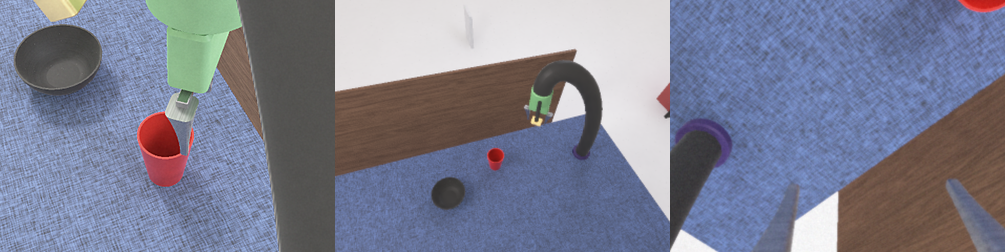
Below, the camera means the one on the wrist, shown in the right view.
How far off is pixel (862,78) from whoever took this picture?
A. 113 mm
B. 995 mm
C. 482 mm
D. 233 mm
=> C.
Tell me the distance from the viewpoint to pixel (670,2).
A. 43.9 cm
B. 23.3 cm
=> A.
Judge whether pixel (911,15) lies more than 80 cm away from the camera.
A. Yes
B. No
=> B.
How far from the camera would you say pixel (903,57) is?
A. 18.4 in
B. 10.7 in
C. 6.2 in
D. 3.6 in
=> A.
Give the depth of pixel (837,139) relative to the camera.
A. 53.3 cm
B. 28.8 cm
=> A.
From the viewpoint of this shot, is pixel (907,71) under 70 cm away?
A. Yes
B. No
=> A.
